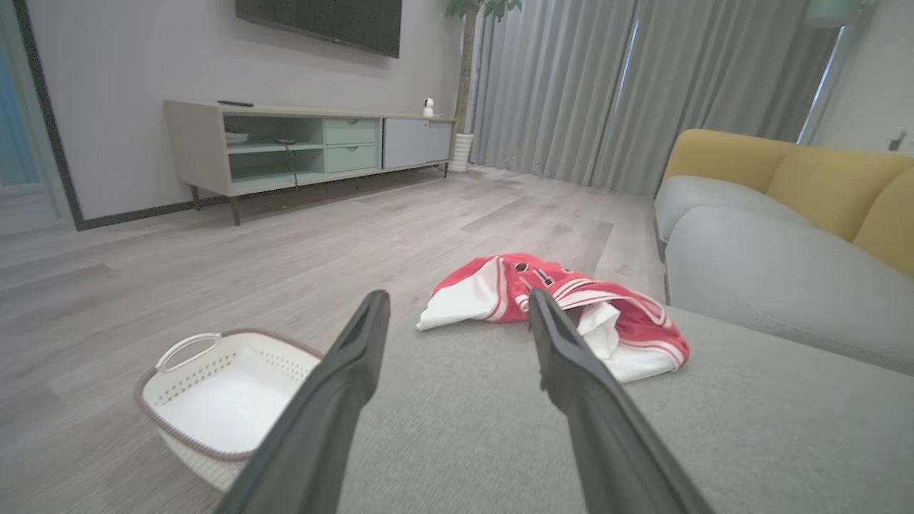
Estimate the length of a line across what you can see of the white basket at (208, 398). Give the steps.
Actual span ≈ 25.0 cm
Opposite edges: (172, 450), (258, 330)
Span in the image = √((258 − 172)² + (450 − 330)²) = 148 px
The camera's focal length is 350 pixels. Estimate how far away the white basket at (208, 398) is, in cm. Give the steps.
Depth = focal length × actual span ÷ span in the image = 350 × 25.0 ÷ 148 = 59.1 cm
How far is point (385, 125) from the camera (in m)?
2.235
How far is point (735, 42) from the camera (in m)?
2.789
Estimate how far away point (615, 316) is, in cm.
37.0
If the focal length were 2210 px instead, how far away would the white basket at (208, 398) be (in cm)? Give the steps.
Depth = focal length × actual span ÷ span in the image = 2210 × 25.0 ÷ 148 = 373.3 cm
